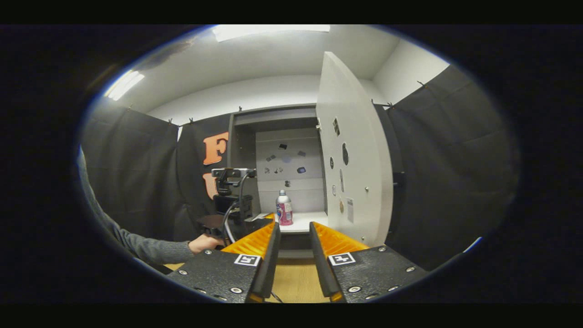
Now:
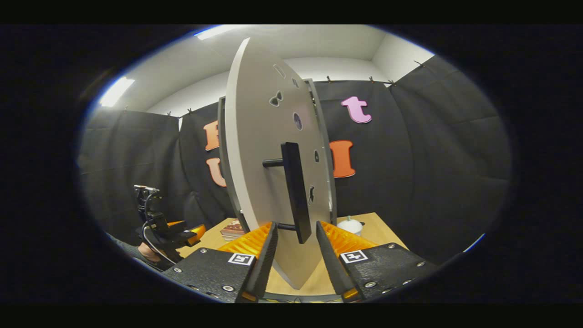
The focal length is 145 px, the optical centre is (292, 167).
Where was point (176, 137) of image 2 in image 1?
[174, 147]
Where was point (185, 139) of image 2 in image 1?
[182, 150]
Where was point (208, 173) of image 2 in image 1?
[203, 187]
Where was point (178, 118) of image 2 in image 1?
[178, 127]
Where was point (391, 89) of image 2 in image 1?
[389, 112]
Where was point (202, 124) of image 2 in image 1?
[203, 136]
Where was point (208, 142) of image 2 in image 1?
[207, 156]
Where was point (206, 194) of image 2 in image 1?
[198, 208]
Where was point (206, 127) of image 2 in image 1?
[206, 140]
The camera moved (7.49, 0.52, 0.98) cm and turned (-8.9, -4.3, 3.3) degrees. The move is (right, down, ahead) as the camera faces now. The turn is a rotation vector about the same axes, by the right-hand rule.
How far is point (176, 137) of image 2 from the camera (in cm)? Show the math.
Same point in image 1: (174, 147)
Lens distortion: too large to triangulate
Depth ≈ 112.1 cm
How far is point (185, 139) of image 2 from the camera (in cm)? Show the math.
Same point in image 1: (182, 150)
Lens distortion: too large to triangulate
Depth ≈ 114.1 cm
